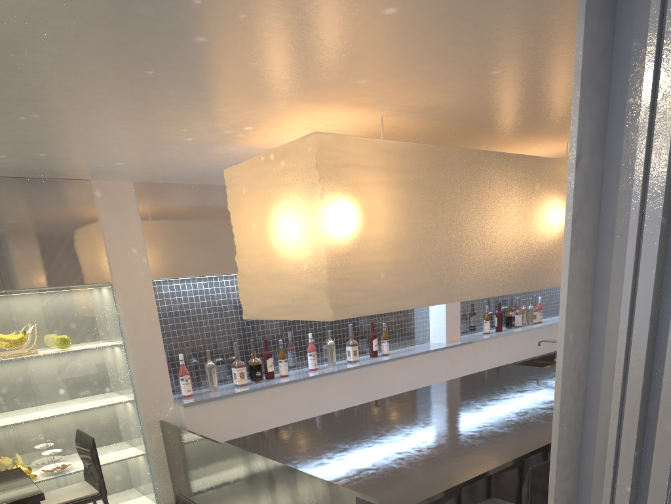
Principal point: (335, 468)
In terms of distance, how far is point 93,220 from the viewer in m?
1.88

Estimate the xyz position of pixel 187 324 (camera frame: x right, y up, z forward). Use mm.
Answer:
(-636, 618, 2309)

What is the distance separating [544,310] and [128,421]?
3.19 m

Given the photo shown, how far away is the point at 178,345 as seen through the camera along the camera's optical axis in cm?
230

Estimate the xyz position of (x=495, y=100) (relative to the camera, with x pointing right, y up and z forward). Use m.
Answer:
(0.39, 0.90, 1.32)

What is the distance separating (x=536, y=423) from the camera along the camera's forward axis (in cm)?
169

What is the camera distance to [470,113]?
4.66 ft

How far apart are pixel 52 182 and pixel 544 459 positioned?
1.87 meters

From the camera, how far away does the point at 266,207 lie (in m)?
1.44

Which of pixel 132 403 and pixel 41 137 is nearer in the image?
pixel 41 137

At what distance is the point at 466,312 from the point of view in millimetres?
3443

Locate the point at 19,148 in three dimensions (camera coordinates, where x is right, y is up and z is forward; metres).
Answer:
(-0.82, 0.83, 1.39)

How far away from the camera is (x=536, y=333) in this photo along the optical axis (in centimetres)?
363

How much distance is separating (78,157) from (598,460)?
160 cm

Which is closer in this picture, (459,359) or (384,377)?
(384,377)

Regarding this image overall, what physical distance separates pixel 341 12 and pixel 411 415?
1224 millimetres

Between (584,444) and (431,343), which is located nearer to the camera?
(584,444)

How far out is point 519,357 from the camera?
3568 mm

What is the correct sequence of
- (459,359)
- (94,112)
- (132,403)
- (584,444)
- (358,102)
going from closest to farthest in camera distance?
1. (584,444)
2. (94,112)
3. (358,102)
4. (132,403)
5. (459,359)

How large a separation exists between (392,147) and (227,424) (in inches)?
50.3

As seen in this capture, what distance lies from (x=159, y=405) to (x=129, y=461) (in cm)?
26

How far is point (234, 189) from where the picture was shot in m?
1.53

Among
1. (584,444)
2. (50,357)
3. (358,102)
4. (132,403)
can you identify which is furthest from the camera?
(132,403)
